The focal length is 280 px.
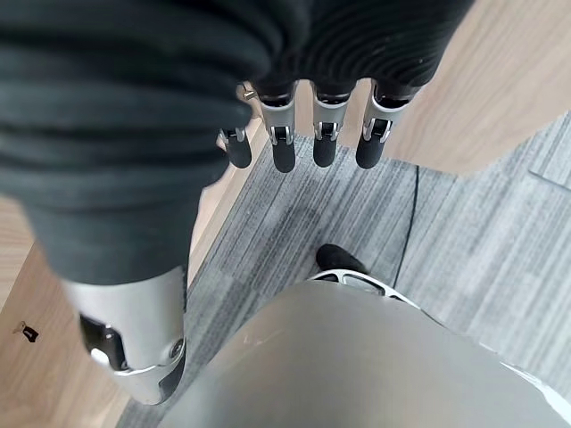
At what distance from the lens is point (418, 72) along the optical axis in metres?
0.09

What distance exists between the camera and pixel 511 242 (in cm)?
56.5

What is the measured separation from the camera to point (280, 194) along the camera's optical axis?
2.063 ft

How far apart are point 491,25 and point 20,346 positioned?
949 mm

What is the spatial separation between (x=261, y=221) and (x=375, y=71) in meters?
0.55

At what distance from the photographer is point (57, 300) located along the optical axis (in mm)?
624

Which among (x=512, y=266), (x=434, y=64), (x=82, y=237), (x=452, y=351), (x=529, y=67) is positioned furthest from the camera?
(x=512, y=266)

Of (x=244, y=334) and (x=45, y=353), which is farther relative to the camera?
(x=45, y=353)

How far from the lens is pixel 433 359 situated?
0.14 meters

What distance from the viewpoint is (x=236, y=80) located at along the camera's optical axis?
0.05m

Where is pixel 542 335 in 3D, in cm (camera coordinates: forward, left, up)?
(54.5, -52.9, -21.1)

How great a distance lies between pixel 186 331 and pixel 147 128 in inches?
26.20

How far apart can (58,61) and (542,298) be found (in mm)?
775

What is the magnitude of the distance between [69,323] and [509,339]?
35.98 inches

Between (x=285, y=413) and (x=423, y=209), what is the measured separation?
578 mm

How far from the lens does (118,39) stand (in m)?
0.04

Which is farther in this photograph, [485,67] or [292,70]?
[485,67]

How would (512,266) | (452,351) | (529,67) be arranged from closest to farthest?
(452,351) < (529,67) < (512,266)

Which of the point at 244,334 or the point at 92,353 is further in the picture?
the point at 244,334

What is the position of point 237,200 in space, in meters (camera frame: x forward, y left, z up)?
(0.643, 0.078, 0.063)

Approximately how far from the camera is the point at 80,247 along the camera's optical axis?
0.206 feet

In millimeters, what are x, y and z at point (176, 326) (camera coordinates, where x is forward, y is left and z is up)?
(93, 31, -33)

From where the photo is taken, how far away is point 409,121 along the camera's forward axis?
41.1 cm
